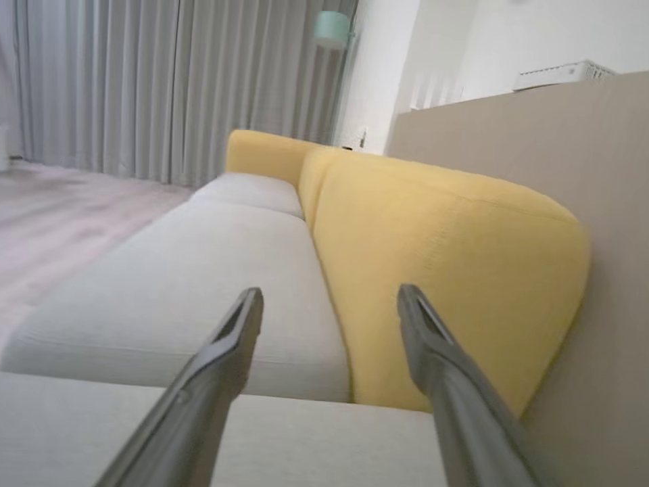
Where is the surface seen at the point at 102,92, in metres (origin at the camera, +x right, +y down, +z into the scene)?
(-2.014, -1.371, 3.099)

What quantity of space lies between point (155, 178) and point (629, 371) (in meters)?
3.700

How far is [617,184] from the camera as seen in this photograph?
51.0cm

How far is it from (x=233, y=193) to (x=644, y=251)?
1.528 meters

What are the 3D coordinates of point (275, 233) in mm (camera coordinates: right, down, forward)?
(-164, -34, 1139)

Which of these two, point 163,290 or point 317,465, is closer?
point 317,465

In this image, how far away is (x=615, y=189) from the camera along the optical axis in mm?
513

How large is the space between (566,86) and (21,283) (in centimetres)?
170.6

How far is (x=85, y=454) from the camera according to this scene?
277 millimetres

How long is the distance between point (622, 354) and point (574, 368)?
3.01 inches

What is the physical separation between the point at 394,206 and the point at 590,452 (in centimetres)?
48.6

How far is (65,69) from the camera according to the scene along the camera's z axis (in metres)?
3.005

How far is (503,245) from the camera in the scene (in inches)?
17.99

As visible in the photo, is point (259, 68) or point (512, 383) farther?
point (259, 68)

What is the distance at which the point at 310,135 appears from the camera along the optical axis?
347.3 cm

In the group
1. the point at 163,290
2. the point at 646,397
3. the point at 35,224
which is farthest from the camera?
the point at 35,224

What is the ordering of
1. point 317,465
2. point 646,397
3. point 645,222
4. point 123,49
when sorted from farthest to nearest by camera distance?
1. point 123,49
2. point 645,222
3. point 646,397
4. point 317,465

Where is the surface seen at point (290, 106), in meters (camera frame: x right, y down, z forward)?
(-0.329, -1.330, 3.368)

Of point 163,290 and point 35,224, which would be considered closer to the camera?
point 163,290

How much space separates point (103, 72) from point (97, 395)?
3623 mm

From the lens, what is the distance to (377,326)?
543 millimetres

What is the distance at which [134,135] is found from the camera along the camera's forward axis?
10.627 ft

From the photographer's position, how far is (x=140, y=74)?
3106mm
